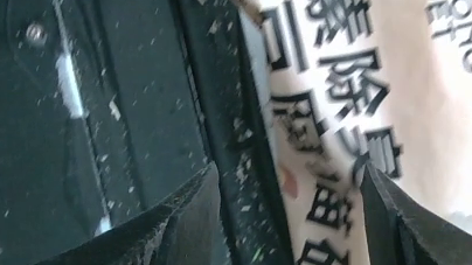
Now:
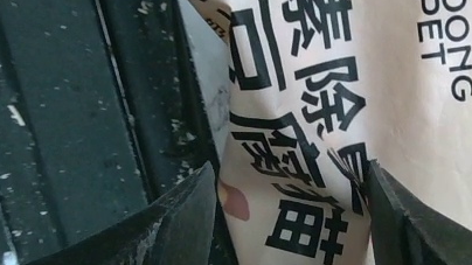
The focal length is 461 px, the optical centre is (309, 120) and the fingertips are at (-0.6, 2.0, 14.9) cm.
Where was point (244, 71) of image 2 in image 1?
[272, 56]
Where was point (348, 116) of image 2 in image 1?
[375, 101]
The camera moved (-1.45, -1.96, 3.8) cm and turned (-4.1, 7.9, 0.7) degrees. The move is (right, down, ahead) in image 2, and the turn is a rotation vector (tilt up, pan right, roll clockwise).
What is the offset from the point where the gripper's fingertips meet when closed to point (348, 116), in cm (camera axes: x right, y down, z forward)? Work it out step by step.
Match in image 1: (375, 101)
Lens distortion: small
With the camera's turn undone = (375, 101) rotated by (4.1, -7.9, -0.7) degrees = (311, 68)
Parallax in y = 68 - 116 = -48 px
Pixels from centre = 68 - 120 = -52 px
Depth = (focal length × move down - pixels from centre × move ahead) / parallax = (461 × (-1.96) - (-52) × 3.8) / (-48) = (-903.56 - (-197.6)) / (-48) = -705.96 / (-48) = 14.7 cm
Right of the camera = (x - centre x) × depth / focal length = (348 - 309) × 14.7 / 461 = 1.2 cm
Down from the camera = (y - centre y) × depth / focal length = (116 - 120) × 14.7 / 461 = -0.1 cm
Offset = (right, down, depth) - fingertips = (1.2, -0.1, 14.7) - (-0.6, 2.0, 14.9) = (1.8, -2.1, -0.2) cm
Between the fingers? maybe
